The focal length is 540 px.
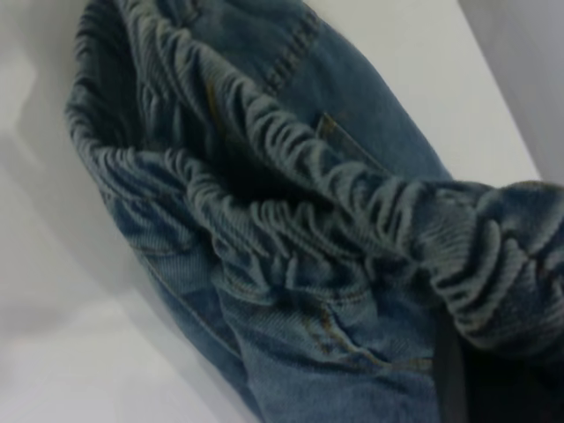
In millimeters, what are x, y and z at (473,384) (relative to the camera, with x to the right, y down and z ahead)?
(32, 29, 93)

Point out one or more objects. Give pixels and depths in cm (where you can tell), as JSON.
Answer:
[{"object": "white table", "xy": [71, 353]}, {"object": "dark vertical strip", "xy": [448, 374], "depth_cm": 11.5}, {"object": "pants", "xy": [326, 353]}, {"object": "waistband", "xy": [291, 221]}]

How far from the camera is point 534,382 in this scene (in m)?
0.094

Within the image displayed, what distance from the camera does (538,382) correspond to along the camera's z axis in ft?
0.308

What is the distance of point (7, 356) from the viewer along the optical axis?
0.792 ft

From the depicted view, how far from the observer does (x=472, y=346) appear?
104 mm

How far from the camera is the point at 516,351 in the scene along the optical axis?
10.3 cm

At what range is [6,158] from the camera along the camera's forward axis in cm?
23.7

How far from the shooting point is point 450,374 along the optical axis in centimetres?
11.4

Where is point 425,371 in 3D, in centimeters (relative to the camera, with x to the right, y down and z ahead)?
(5.3, 6.0, 21.1)

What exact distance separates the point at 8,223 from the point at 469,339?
0.207 meters

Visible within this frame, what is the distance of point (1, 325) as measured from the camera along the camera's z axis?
24.0cm
